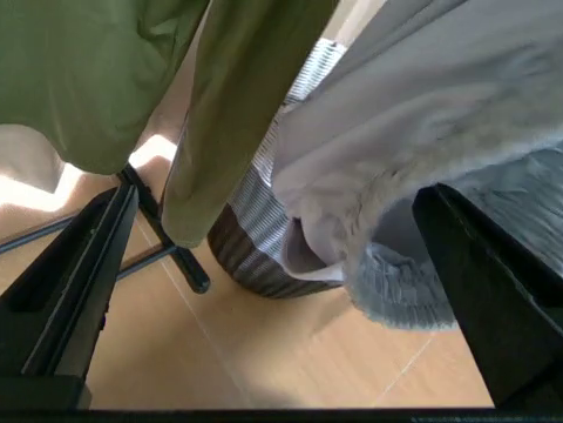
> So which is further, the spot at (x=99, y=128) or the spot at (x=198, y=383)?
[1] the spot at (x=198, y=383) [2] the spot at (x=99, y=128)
[1]
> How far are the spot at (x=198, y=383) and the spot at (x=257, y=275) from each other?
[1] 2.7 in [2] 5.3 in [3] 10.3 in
[3]
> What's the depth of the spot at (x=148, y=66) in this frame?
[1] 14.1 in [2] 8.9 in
[1]
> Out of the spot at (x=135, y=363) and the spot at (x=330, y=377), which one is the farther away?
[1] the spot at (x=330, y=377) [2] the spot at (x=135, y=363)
[1]
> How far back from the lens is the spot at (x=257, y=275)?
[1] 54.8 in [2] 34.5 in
[2]
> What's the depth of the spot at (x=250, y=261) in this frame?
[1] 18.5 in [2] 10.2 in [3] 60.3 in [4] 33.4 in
[4]
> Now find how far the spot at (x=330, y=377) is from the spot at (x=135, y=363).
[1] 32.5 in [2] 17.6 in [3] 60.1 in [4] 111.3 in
[2]
